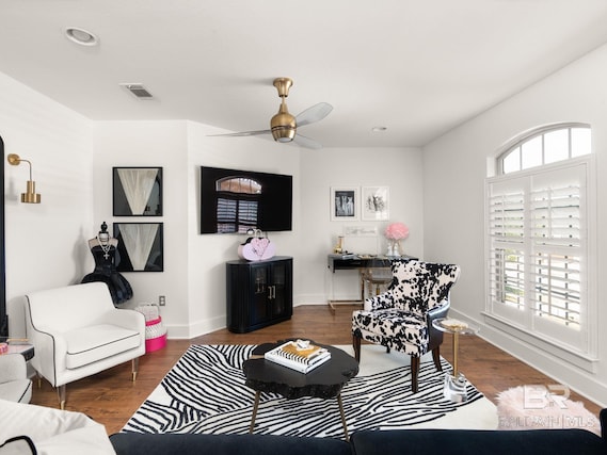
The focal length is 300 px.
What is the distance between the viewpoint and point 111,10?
1.69m

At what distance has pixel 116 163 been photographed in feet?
11.5

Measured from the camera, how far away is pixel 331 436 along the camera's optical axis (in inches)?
74.0

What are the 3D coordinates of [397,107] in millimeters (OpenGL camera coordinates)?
(997, 1293, -3319)

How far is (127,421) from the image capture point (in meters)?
1.98

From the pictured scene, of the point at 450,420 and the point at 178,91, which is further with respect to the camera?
the point at 178,91

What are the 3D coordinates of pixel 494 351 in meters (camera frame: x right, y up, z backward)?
(1.96, -1.27, -3.24)

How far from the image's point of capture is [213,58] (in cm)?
222

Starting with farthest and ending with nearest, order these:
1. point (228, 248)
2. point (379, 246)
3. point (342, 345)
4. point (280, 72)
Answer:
point (379, 246) > point (228, 248) > point (342, 345) > point (280, 72)

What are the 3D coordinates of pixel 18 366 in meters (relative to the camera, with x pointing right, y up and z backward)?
(-1.51, -0.73, -1.54)

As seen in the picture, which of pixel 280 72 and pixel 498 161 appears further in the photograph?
pixel 498 161

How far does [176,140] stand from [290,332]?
2.69 m

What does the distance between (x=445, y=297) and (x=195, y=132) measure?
3.23 metres

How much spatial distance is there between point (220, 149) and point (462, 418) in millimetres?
3609

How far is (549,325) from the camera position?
275 centimetres

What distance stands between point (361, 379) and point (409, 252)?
9.77ft

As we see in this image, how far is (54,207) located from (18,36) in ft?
5.18

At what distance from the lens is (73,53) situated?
2.11 metres

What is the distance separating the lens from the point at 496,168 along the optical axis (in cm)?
357

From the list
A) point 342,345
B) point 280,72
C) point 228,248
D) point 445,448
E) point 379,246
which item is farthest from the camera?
point 379,246

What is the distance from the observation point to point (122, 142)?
349 centimetres

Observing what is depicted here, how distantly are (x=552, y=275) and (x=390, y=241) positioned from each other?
8.03ft

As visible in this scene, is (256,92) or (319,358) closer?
(319,358)
